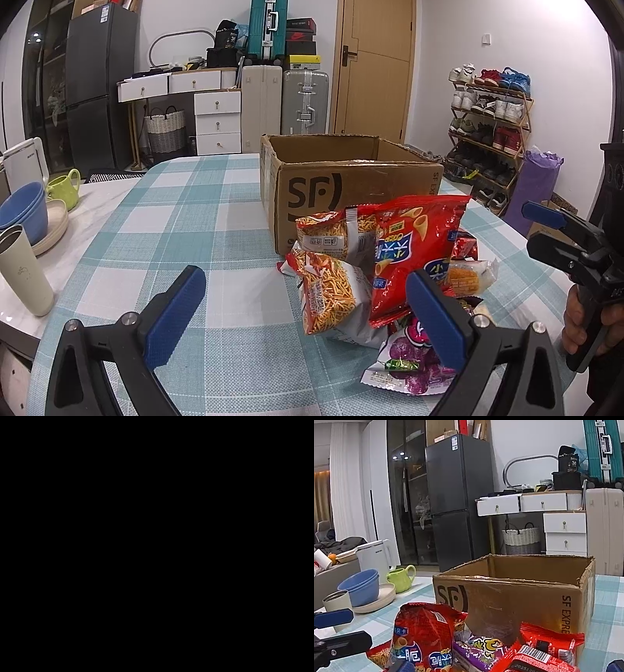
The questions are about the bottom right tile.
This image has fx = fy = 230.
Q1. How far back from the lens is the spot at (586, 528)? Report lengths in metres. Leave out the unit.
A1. 1.949

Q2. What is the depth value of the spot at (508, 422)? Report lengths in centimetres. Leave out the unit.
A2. 285.0

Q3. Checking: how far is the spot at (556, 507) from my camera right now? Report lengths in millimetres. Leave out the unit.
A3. 2112

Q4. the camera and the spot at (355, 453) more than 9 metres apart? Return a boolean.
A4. false

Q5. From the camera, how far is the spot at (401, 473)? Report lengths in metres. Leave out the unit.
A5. 3.665

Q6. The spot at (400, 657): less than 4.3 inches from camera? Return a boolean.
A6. false

